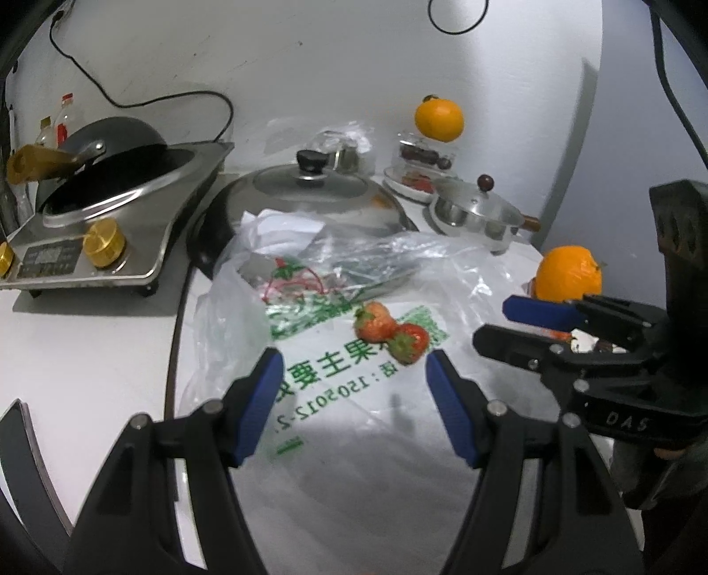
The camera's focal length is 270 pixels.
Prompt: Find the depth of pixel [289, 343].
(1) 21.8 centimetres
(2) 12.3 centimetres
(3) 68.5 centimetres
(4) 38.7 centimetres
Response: 1

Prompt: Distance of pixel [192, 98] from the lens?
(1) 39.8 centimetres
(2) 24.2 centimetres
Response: 1

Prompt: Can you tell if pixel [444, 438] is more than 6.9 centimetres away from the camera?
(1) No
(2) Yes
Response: 2

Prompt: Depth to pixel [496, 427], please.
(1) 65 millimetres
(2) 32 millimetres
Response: 1

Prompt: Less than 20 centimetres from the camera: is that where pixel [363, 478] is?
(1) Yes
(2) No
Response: 1

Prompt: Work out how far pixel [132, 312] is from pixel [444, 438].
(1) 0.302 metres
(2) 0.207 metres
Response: 1

